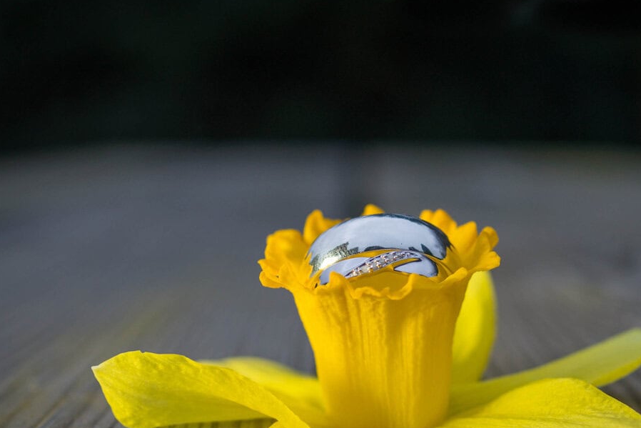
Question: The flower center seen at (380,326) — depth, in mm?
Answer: 165mm

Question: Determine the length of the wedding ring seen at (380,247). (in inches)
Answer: 0.8in

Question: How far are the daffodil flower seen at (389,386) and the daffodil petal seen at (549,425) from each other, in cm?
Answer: 2.3cm

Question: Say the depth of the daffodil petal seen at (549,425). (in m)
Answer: 0.164m

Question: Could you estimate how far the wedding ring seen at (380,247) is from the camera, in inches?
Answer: 6.6in

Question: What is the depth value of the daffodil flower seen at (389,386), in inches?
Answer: 6.6in

